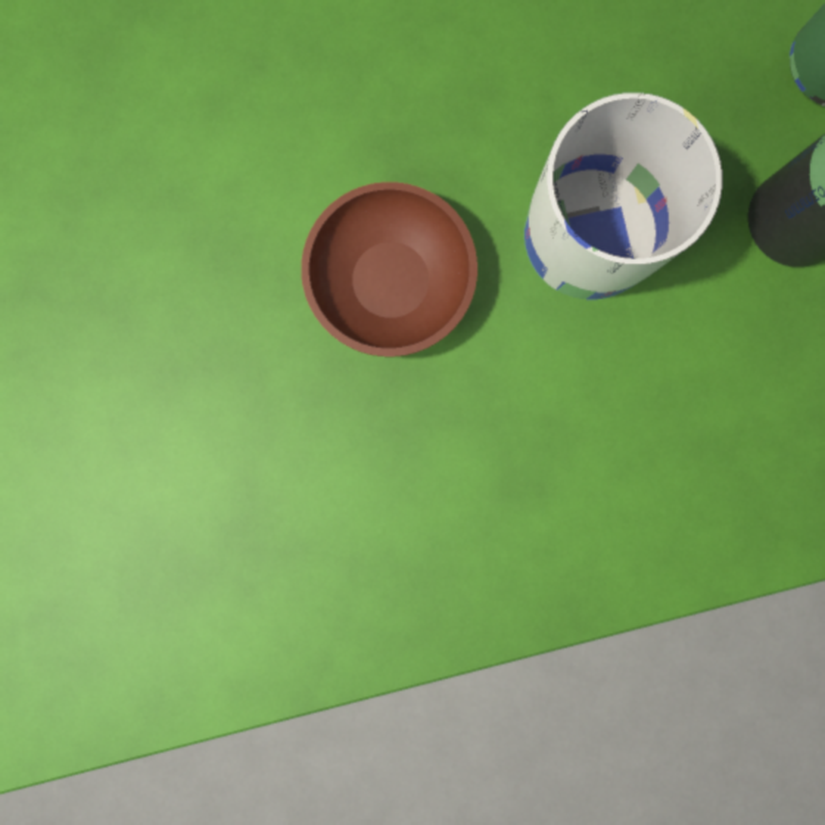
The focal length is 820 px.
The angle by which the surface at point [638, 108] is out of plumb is 0°.
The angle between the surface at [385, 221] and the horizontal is 37°.
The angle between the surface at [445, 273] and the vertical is 54°.
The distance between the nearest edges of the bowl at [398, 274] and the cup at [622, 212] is 3.0 cm.
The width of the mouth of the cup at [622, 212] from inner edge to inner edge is 7.0 cm.
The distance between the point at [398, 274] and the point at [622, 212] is 12.4 cm.
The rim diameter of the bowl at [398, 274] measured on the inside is 8.1 cm.
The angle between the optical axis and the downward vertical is 3°.
